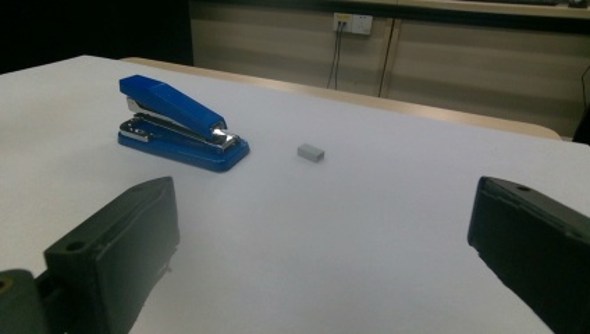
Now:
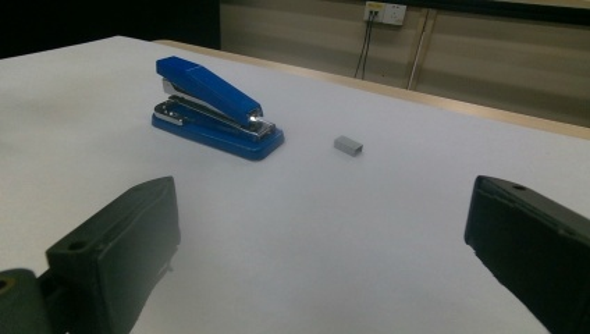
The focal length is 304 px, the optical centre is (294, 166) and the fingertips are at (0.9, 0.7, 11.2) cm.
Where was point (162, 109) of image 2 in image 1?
[127, 127]
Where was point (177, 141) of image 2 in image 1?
[143, 157]
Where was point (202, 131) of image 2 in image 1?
[168, 146]
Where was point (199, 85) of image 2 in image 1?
[163, 102]
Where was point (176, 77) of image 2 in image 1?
[140, 95]
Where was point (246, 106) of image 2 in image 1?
[210, 120]
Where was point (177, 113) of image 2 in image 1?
[142, 130]
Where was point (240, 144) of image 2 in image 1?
[205, 157]
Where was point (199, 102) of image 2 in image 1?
[164, 118]
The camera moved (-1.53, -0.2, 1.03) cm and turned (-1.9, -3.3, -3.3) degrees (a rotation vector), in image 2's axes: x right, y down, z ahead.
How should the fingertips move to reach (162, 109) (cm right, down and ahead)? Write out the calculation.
In image 1: (127, 127)
Lens distortion: small
Corrected for the turn = (127, 127) rotated by (1.9, 3.3, 3.3) degrees = (151, 109)
Parallax in x = 151 - 162 = -11 px
Pixels from centre = 151 - 294 = -143 px
Depth = (focal length * move right - pixels from centre * move ahead) / parallax = (304 * (-1.53) - (-143) * 1.03) / (-11) = (-465.12 - (-147.29)) / (-11) = -317.83 / (-11) = 28.9 cm
Right of the camera: about -12.7 cm
Down from the camera: about -5.5 cm
Offset = (right, down, depth) - fingertips = (-12.7, -5.5, 28.9) - (0.9, 0.7, 11.2) = (-13.6, -6.2, 17.7) cm
Would closing now pinch that exact spot? no
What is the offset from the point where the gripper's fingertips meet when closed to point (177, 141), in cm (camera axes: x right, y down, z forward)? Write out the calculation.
In image 1: (143, 157)
Lens distortion: small
Corrected for the turn = (143, 157) rotated by (1.9, 3.3, 3.3) degrees = (165, 139)
Parallax in x = 165 - 177 = -12 px
Pixels from centre = 165 - 294 = -129 px
Depth = (focal length * move right - pixels from centre * move ahead) / parallax = (304 * (-1.53) - (-129) * 1.03) / (-12) = (-465.12 - (-132.87)) / (-12) = -332.25 / (-12) = 27.7 cm
Right of the camera = (x - centre x) * depth / focal length = (177 - 294) * 27.7 / 304 = -10.7 cm
Down from the camera = (y - centre y) * depth / focal length = (141 - 166) * 27.7 / 304 = -2.3 cm
Offset = (right, down, depth) - fingertips = (-10.7, -2.3, 27.7) - (0.9, 0.7, 11.2) = (-11.6, -3.0, 16.5) cm
Would closing now pinch that exact spot? no
